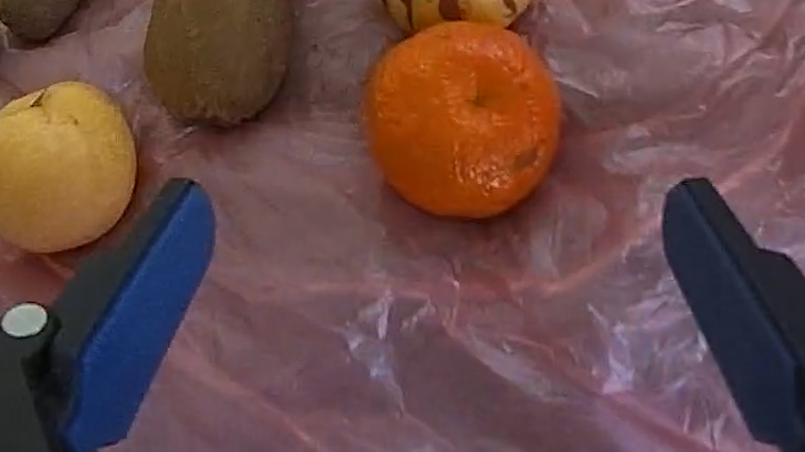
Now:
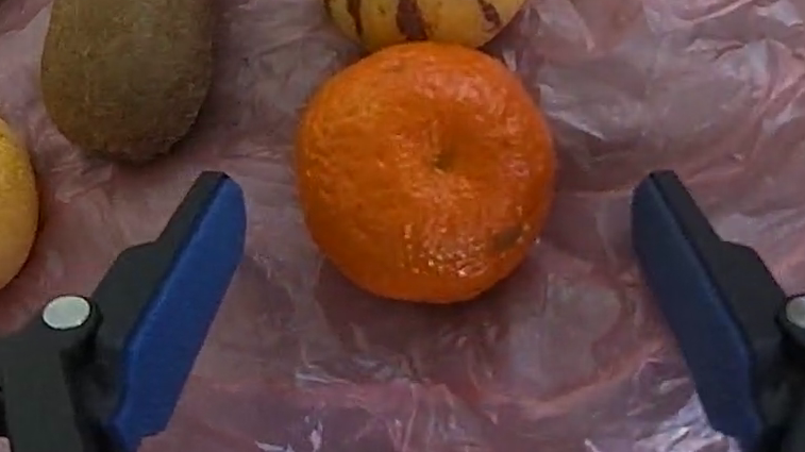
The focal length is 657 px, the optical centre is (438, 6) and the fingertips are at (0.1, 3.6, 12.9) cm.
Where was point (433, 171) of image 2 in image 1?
[473, 107]
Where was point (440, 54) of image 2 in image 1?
[474, 28]
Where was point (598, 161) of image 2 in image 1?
[594, 114]
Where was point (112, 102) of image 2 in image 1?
[213, 72]
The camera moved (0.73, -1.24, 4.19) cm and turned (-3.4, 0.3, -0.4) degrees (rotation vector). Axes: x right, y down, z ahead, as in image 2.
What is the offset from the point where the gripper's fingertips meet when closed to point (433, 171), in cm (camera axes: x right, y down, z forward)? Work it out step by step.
In image 1: (473, 107)
Lens distortion: small
Corrected for the turn = (473, 107) rotated by (3.4, -0.3, 0.4) degrees = (469, 68)
Parallax in y = 68 − 171 = -103 px
Pixels from centre = 68 − 6 = 62 px
Depth = (focal length × move down − pixels from centre × move ahead) ÷ parallax = (657 × (-1.24) − 62 × 4.19) ÷ (-103) = (-814.68 − 259.78) ÷ (-103) = -1074.46 ÷ (-103) = 10.4 cm
Right of the camera = (x − centre x) × depth ÷ focal length = (433 − 438) × 10.4 ÷ 657 = -0.1 cm
Down from the camera = (y − centre y) × depth ÷ focal length = (171 − 6) × 10.4 ÷ 657 = 2.6 cm
From the fingertips = (right, down, depth) − fingertips = (-0.1, 2.6, 10.4) − (0.1, 3.6, 12.9) = (-0.2, -1.0, -2.5) cm
Between the fingers? maybe
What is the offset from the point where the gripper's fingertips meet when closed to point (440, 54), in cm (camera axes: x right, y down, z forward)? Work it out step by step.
In image 1: (474, 28)
Lens distortion: small
Corrected for the turn = (474, 28) rotated by (3.4, -0.3, 0.4) degrees = (471, -11)
Parallax in y = -11 − 54 = -65 px
Pixels from centre = -11 − 6 = -17 px
Depth = (focal length × move down − pixels from centre × move ahead) ÷ parallax = (657 × (-1.24) − (-17) × 4.19) ÷ (-65) = (-814.68 − (-71.23)) ÷ (-65) = -743.45 ÷ (-65) = 11.4 cm
Right of the camera = (x − centre x) × depth ÷ focal length = (440 − 438) × 11.4 ÷ 657 = 0.0 cm
Down from the camera = (y − centre y) × depth ÷ focal length = (54 − 6) × 11.4 ÷ 657 = 0.8 cm
From the fingertips = (right, down, depth) − fingertips = (0.0, 0.8, 11.4) − (0.1, 3.6, 12.9) = (-0.1, -2.8, -1.5) cm
Between the fingers? no
